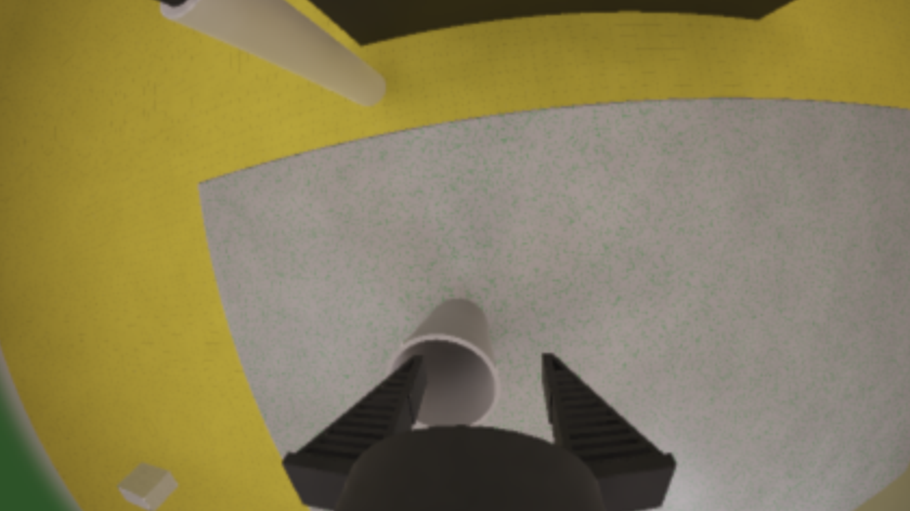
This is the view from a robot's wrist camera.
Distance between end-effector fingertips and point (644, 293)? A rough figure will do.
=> Approximately 0.20 m
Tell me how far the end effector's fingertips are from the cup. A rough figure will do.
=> Approximately 0.15 m
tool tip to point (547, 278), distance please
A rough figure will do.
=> Approximately 0.16 m
